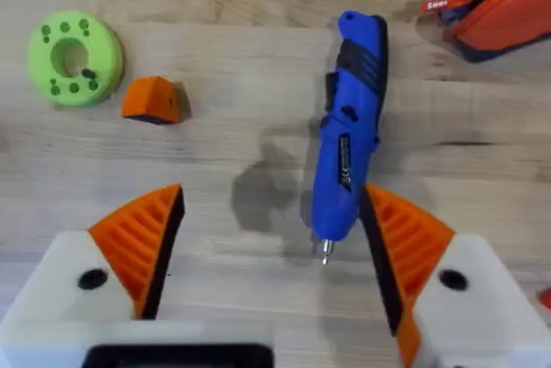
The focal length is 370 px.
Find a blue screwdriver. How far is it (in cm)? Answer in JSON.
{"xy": [356, 85], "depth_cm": 32.3}
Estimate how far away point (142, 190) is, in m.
0.381
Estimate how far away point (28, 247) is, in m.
0.393
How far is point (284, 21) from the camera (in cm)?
36.0
